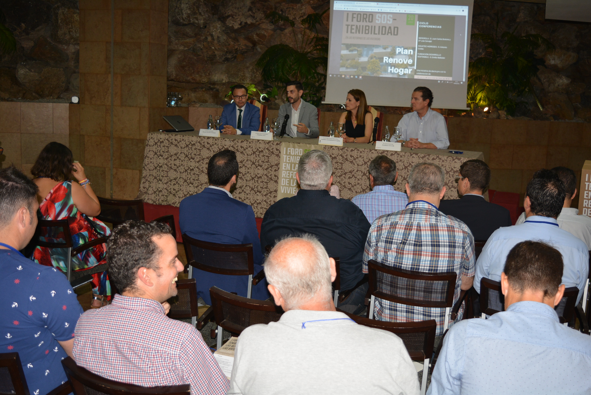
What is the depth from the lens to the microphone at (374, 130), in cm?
669.2
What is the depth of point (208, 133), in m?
6.744
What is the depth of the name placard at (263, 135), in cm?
658.6
